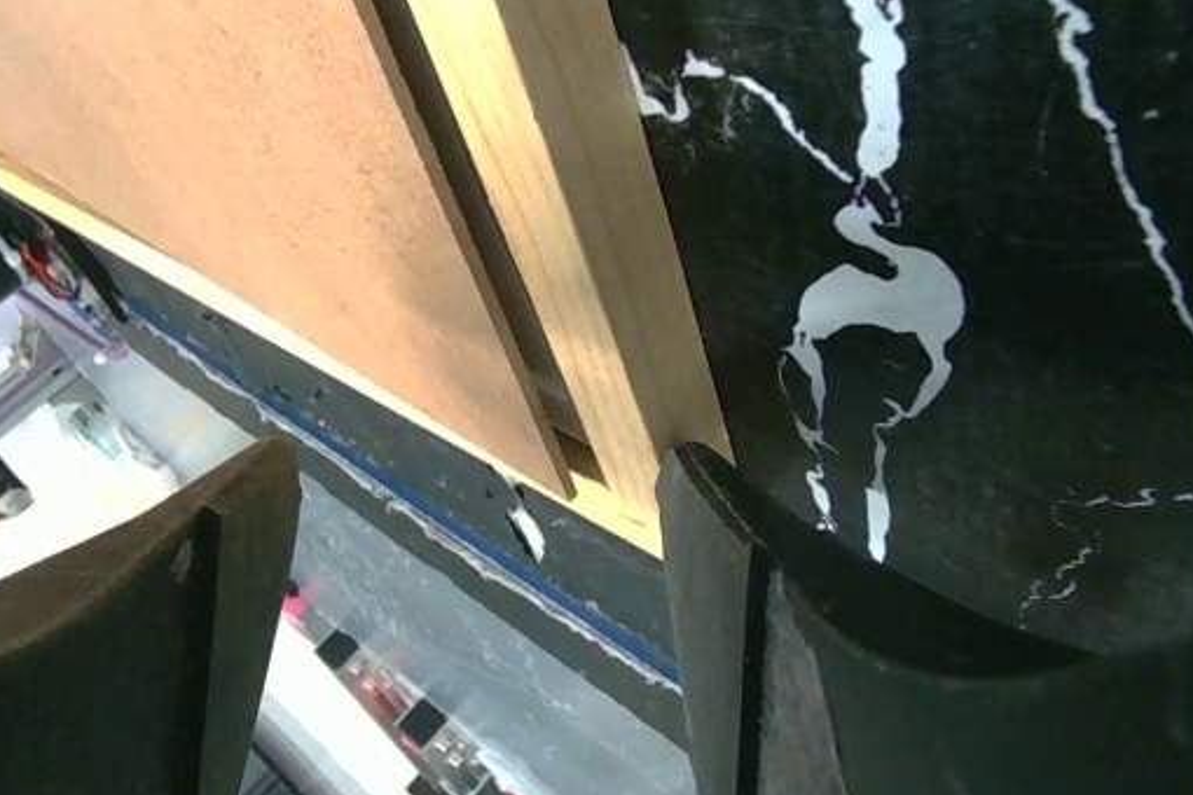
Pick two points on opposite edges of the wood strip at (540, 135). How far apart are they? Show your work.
Physical size ~ 2.0 cm
Endpoints: (476, 161), (633, 99)
Apparent size = sqrt((633 - 476)**2 + (161 - 99)**2) = 169 px
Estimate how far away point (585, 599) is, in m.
0.287
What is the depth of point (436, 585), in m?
0.402
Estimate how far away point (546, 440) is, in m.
0.174
